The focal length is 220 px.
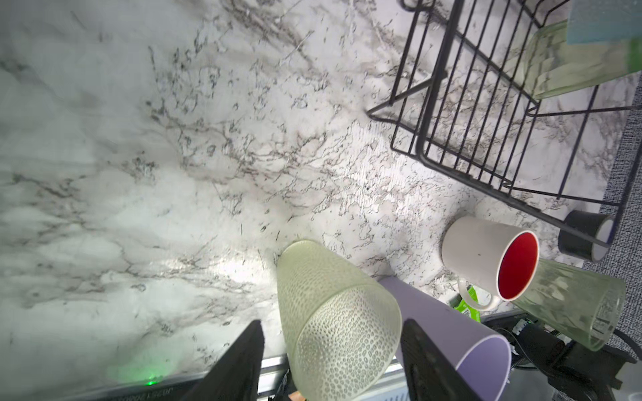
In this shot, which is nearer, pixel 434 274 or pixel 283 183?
pixel 283 183

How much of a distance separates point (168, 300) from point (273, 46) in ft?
0.754

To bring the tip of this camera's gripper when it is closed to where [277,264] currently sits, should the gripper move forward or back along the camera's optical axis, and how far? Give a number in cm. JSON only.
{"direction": "forward", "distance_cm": 13.5}

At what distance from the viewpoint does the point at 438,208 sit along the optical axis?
314mm

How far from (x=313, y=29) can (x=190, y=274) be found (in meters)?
0.238

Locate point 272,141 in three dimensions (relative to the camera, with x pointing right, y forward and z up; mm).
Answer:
(-55, 210, 57)

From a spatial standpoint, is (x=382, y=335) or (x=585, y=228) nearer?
(x=382, y=335)

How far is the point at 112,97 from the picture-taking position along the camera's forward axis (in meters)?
0.162

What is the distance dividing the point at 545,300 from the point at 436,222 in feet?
0.526

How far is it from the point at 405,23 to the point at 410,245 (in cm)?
24.5

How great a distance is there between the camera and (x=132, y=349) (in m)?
0.194

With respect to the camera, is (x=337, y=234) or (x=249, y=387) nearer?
(x=249, y=387)

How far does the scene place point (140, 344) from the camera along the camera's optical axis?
196mm

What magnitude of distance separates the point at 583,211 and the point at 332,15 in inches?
25.59

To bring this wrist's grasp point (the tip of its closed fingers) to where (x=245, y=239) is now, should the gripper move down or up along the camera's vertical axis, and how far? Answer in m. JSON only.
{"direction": "up", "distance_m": 0.021}

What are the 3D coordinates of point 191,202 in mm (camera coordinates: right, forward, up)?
(-120, 193, 3)

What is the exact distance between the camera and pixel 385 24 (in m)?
0.234

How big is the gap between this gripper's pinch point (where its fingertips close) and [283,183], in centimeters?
15.3

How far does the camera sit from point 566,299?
27.1cm

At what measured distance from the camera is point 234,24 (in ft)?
0.598

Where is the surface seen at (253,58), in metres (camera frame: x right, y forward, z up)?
(-0.066, 0.192, 0.118)

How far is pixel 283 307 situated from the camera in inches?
6.37

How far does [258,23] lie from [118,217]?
0.185 metres

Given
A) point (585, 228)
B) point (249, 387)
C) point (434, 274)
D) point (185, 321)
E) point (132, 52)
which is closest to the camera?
point (249, 387)

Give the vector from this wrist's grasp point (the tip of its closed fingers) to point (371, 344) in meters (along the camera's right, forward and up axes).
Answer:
(0.033, 0.080, -0.050)

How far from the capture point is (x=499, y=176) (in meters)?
0.345

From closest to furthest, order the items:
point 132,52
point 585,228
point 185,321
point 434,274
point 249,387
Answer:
1. point 249,387
2. point 132,52
3. point 185,321
4. point 434,274
5. point 585,228
